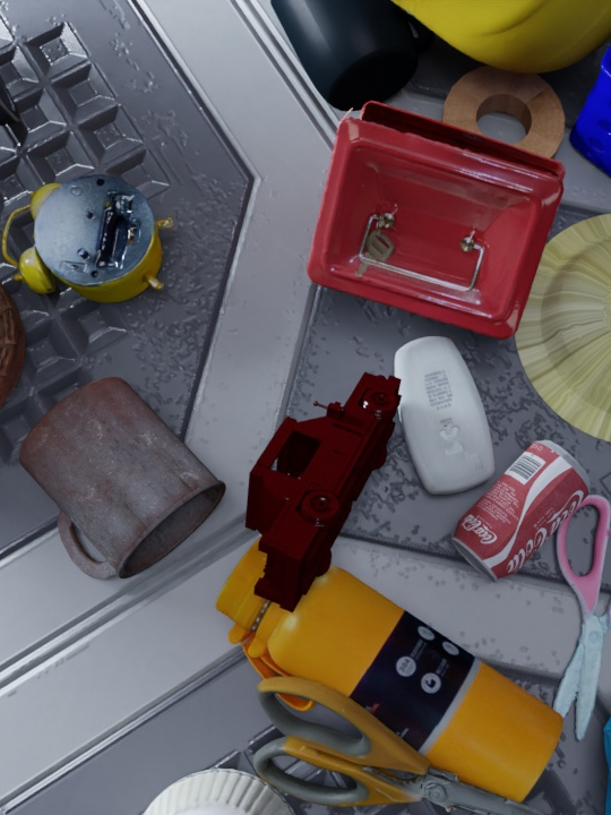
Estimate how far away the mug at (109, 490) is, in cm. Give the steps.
Opposite edges: (46, 413), (176, 548)
Real size across the line of sight ≈ 12.6 cm
Size in pixels = √((176 − 46)² + (548 − 413)²) = 187 px
Focal length ≈ 1040 px
Depth = focal length × real size ÷ size in pixels = 1040 × 12.6 ÷ 187 = 70.1 cm
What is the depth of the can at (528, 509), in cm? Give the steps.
Opposite edges: (571, 456), (470, 563)
Real size across the line of sight ≈ 10.2 cm
Size in pixels = √((571 − 470)² + (563 − 456)²) = 147 px
Depth = focal length × real size ÷ size in pixels = 1040 × 10.2 ÷ 147 = 72.2 cm
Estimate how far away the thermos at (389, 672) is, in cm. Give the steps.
Opposite edges: (225, 583), (550, 758)
Real size across the line of sight ≈ 24.2 cm
Size in pixels = √((550 − 225)² + (758 − 583)²) = 369 px
Depth = focal length × real size ÷ size in pixels = 1040 × 24.2 ÷ 369 = 68.2 cm
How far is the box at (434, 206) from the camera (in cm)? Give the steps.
Opposite edges: (325, 181), (544, 248)
Real size across the line of sight ≈ 16.3 cm
Size in pixels = √((544 − 325)² + (248 − 181)²) = 229 px
Depth = focal length × real size ÷ size in pixels = 1040 × 16.3 ÷ 229 = 74.0 cm
